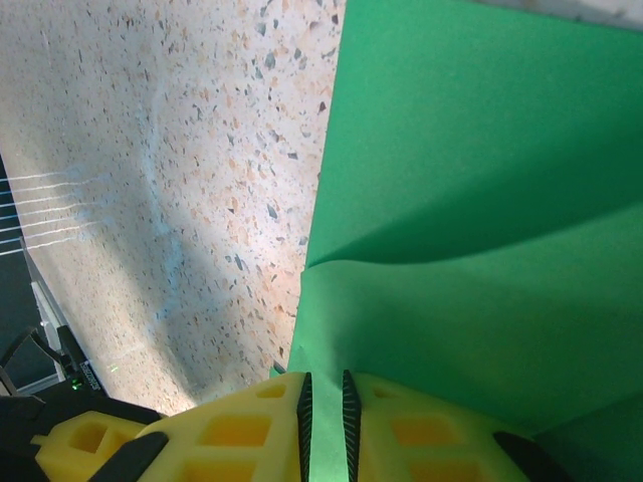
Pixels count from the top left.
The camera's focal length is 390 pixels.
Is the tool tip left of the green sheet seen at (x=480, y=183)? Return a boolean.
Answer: True
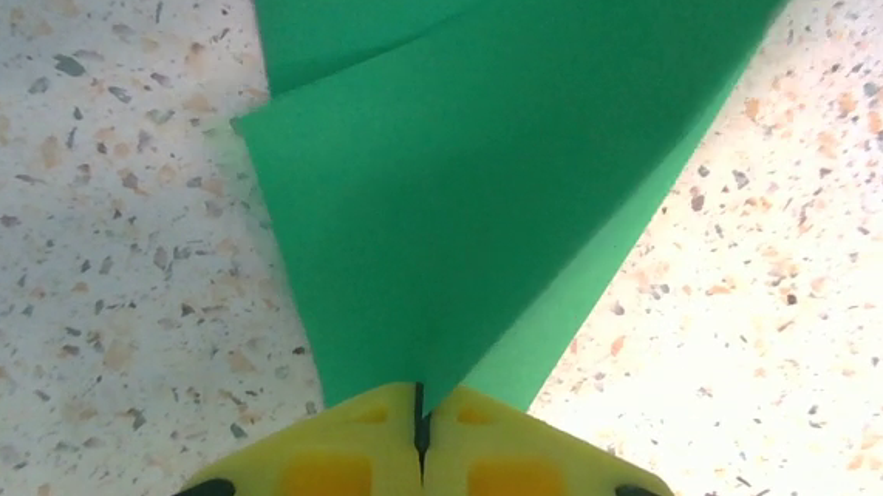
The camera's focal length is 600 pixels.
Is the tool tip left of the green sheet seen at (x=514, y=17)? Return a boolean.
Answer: True
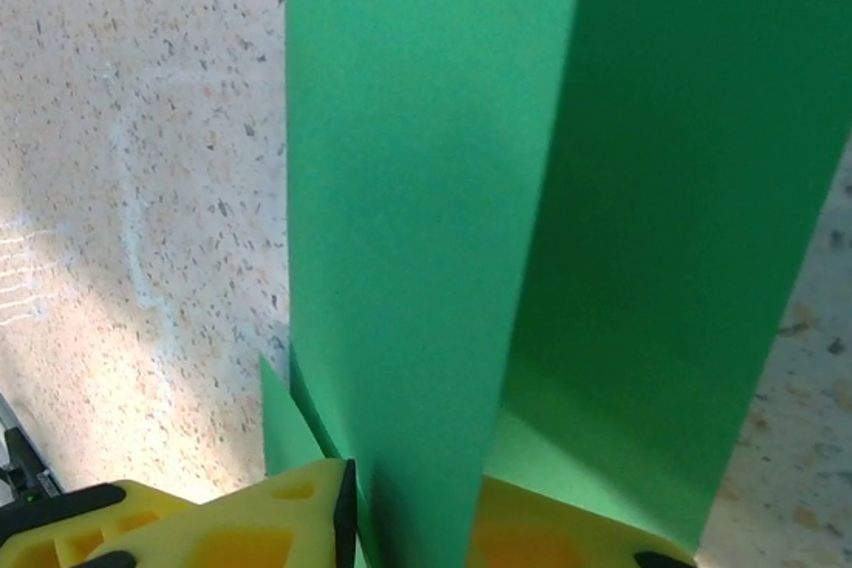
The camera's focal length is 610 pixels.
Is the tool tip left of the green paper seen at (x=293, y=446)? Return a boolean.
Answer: False
